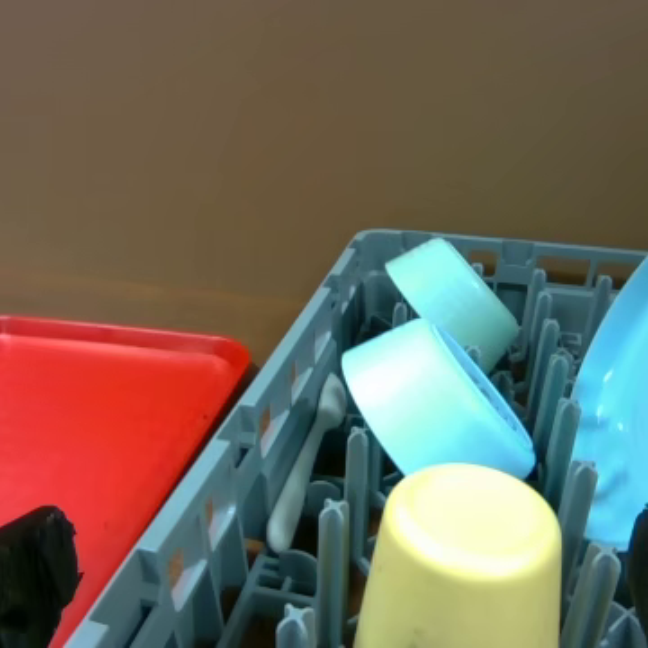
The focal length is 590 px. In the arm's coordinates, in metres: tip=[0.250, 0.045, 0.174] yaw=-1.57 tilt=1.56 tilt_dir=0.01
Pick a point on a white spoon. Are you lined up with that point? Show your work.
White spoon: at (303, 477)
Where the gripper would land if lowered vertically: below the image
Error right in the image: about -0.025 m
Error up in the image: about 0.199 m
Image right, in the arm's axes = (cos(yaw), sin(yaw)) = (cos(-1.57), sin(-1.57)) = (0.001, -1.000)
Image up, in the arm's axes = (-sin(yaw), cos(yaw)) = (1.000, 0.001)
Move = error right * image right + error up * image up = -0.025 * (0.001, -1.000) + 0.199 * (1.000, 0.001) = (0.199, 0.025) m
Target = tip + move = (0.250, 0.045) + (0.199, 0.025) = (0.449, 0.070) m
Length of the move = sqrt(0.199^2 + 0.025^2) = 0.201 m
Lined up (within 0.02 m)? 0.201 >= 0.02, so no
